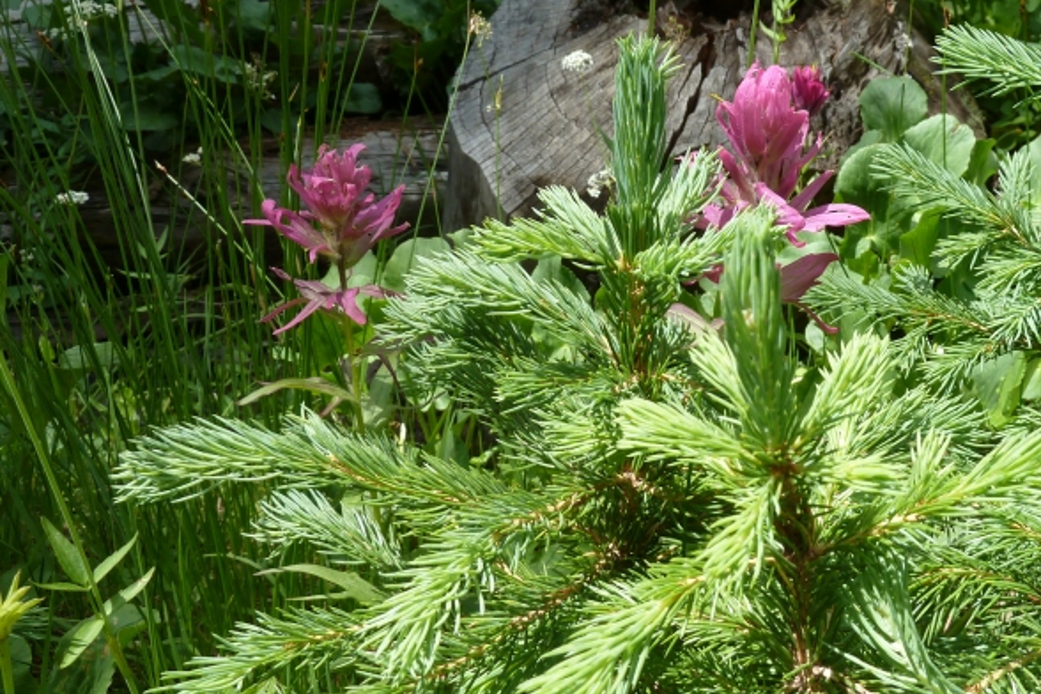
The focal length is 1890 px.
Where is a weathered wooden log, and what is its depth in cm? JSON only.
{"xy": [696, 13], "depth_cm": 124.2}
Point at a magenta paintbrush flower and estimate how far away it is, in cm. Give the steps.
Pixel: (774, 153)
Edge pixels: (762, 68), (794, 243)
Apparent size = √((794 - 762)² + (243 - 68)²) = 178 px
True size ≈ 5.9 cm
Distance = focal length · true size / apparent size = 1890 · 5.9 / 178 = 62.6 cm
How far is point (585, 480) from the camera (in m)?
0.523
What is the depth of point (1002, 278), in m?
0.656
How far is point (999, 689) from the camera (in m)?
0.501
